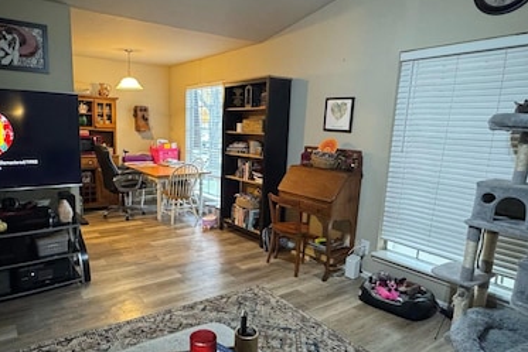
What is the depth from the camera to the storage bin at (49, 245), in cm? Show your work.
Opposite edges: (35, 247), (69, 241)
Physical size across the view ≈ 26.2 cm
Apparent size = √((69 − 35)² + (247 − 241)²) = 35 px
Focal length ≈ 360 px
Distance from the camera = focal length × physical size ÷ apparent size = 360 × 26.2 ÷ 35 = 269.5 cm
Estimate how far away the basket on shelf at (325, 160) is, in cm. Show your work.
Opposite edges: (311, 157), (339, 162)
Physical size across the view ≈ 26.3 cm
Apparent size = √((339 − 311)² + (162 − 157)²) = 28 px
Distance from the camera = focal length × physical size ÷ apparent size = 360 × 26.3 ÷ 28 = 338.1 cm
